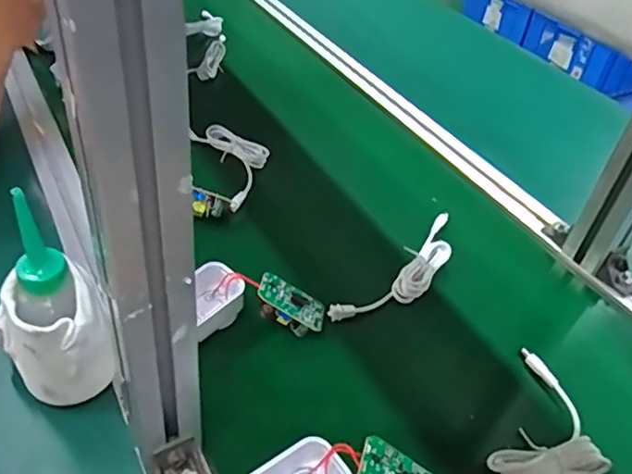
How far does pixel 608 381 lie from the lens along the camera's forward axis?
0.522 meters

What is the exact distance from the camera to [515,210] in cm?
66.4

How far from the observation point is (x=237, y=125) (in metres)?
0.792

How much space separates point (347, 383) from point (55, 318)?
0.225 meters

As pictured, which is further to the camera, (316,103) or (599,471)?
(316,103)

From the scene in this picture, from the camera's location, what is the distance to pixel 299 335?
19.34 inches

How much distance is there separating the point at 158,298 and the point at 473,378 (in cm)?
28.4

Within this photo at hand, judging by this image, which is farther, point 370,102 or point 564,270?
point 370,102

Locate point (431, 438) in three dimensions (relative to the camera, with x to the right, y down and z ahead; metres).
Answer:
(0.085, 0.149, 0.441)

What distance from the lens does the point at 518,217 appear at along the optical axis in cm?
66.0

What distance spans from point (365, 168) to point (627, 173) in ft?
1.171

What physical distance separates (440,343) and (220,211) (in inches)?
9.59

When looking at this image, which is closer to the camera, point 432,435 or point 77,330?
point 77,330

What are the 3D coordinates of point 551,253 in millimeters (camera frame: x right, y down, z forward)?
(248, 17, 639)

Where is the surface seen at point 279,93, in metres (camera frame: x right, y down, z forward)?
(-0.051, -0.202, 0.831)

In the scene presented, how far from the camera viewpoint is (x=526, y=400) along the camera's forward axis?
0.452 metres

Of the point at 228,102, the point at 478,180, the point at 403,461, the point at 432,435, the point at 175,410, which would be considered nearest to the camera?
the point at 175,410

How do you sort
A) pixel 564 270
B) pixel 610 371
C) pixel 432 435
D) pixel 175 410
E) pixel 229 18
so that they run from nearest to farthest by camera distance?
pixel 175 410
pixel 432 435
pixel 610 371
pixel 564 270
pixel 229 18

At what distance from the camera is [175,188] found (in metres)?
0.246

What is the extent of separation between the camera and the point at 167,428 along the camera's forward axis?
0.365 metres

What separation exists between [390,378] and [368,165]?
0.407 metres

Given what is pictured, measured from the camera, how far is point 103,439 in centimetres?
42.5

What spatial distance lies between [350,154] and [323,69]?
0.408 ft
